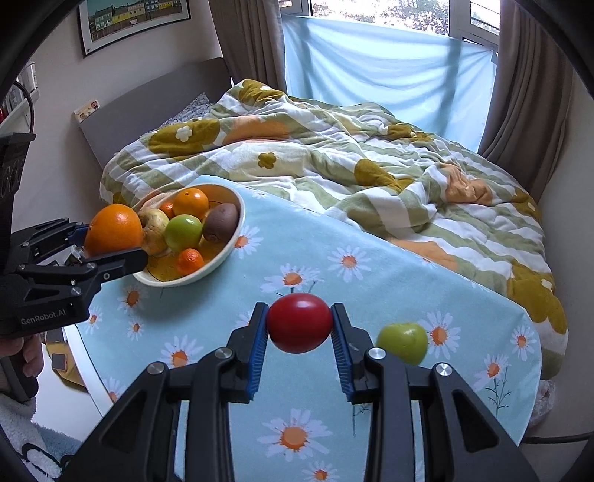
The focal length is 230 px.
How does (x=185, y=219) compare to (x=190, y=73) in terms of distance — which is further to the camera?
(x=190, y=73)

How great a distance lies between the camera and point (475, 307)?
227 mm

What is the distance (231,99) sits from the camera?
0.927 metres

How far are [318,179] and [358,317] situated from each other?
1.762 ft

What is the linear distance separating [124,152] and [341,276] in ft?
3.601

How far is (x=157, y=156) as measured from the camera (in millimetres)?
785

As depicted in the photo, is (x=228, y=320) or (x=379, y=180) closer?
(x=228, y=320)

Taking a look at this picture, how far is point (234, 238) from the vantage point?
0.276 m

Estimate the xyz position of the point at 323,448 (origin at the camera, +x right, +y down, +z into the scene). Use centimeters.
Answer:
(2.5, 18.9, 15.9)

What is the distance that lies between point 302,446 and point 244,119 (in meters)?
0.992

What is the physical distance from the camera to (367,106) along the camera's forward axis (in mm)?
996

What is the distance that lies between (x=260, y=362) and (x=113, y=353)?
0.959 feet

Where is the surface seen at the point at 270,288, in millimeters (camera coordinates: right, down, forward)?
(-33, 43, 273)

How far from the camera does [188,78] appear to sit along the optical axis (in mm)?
1013

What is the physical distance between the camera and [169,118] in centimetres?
104.0

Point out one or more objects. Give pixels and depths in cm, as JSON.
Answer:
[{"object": "green apple", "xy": [403, 342], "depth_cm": 17.7}, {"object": "flowered quilt", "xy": [334, 156], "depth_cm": 69.3}, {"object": "light blue daisy cloth", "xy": [334, 389], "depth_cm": 19.7}, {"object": "bowl", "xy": [227, 252], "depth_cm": 26.8}, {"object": "red tomato", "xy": [299, 323], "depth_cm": 10.4}]

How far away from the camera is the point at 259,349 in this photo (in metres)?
0.089

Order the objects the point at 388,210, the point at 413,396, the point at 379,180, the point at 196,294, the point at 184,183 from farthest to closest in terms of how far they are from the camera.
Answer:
1. the point at 184,183
2. the point at 379,180
3. the point at 388,210
4. the point at 196,294
5. the point at 413,396
